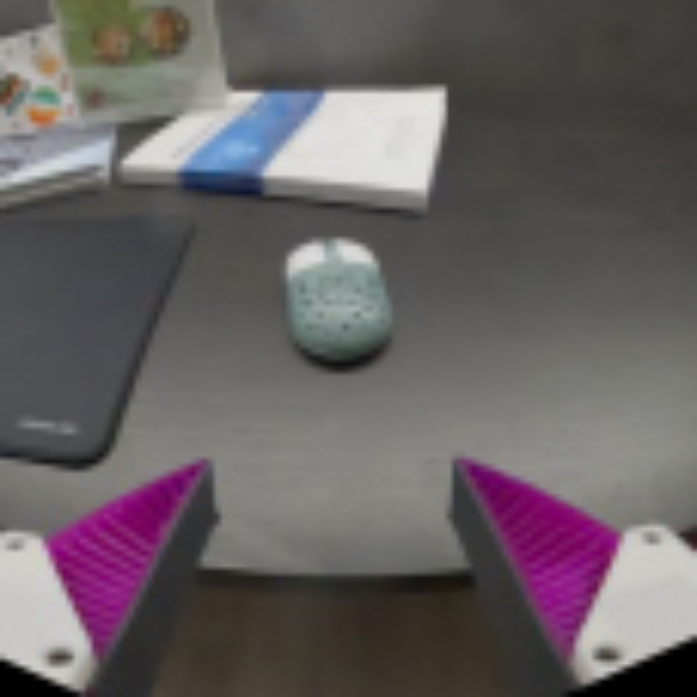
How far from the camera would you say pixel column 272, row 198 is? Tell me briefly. 18.0in from the camera.
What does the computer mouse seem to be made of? It seems to be made of plastic.
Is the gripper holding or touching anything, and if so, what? Nothing, it's empty
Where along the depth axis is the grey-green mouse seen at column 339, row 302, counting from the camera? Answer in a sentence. It's roughly 12.2in from the lens.
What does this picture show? A two-fingered gripper with purple ridged inner surfaces is open over a dark table with a green and white computer mouse, a dark mat, a white book or box with a blue band, and some printed cards or papers.
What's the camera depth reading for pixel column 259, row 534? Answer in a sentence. I'd say 9.2in.
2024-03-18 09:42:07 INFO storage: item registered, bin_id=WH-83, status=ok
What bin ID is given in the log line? WH-83
